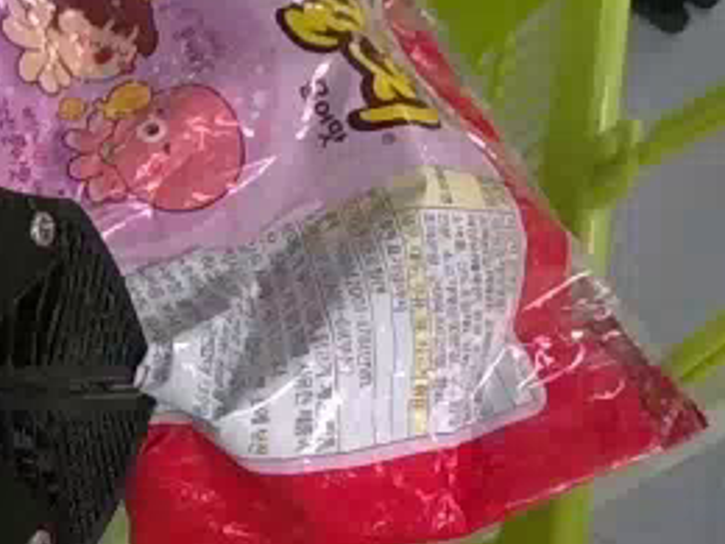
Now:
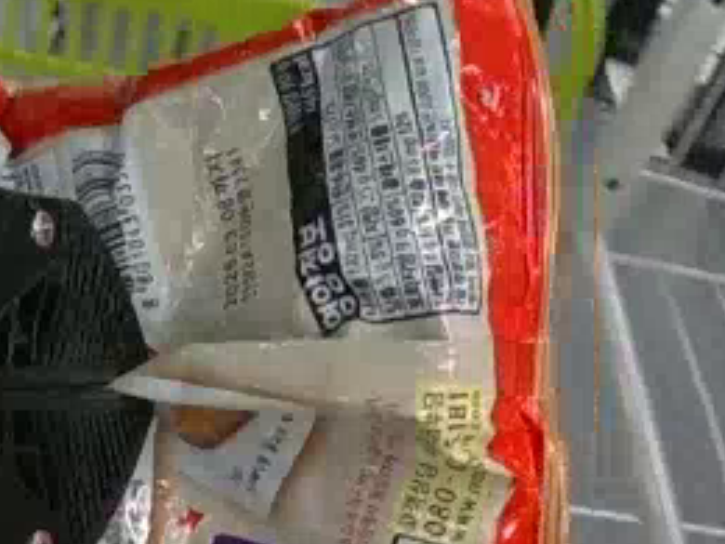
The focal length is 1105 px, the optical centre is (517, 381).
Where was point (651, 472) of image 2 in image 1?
out of view
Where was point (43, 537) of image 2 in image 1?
on the gripper
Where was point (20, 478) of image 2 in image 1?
on the gripper
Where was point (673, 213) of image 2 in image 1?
out of view
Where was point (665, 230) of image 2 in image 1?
out of view
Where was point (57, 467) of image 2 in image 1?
on the gripper
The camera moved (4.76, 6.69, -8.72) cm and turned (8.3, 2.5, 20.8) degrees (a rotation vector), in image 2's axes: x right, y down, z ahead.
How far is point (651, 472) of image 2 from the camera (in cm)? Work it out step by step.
Match in image 1: out of view, so can't triangulate
Depth by eye ≈ 33.0 cm
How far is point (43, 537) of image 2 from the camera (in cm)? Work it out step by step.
Match in image 1: it moves with the camera, so can't triangulate
Depth by eye ≈ 15.3 cm
